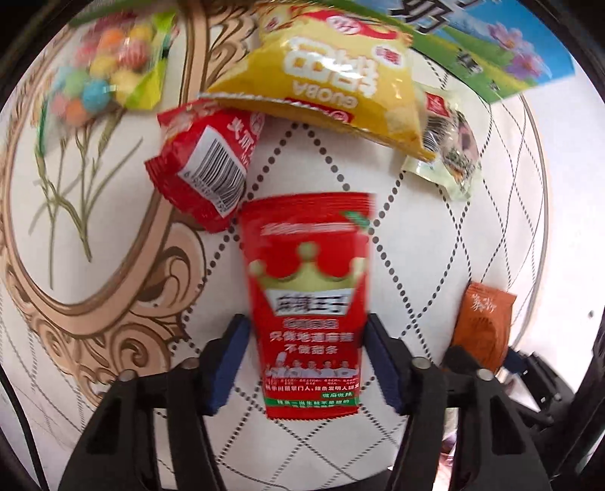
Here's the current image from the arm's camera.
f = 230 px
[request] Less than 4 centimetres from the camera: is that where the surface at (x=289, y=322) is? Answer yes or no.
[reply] No.
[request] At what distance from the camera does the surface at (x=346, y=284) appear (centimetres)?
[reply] 9.7 centimetres.
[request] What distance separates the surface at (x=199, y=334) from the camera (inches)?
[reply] 4.2 inches.
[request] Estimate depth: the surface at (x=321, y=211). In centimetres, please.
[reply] 9.4 centimetres.
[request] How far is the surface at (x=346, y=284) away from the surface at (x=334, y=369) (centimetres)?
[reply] 4.5 centimetres.
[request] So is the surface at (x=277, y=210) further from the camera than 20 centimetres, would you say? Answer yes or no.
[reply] No.
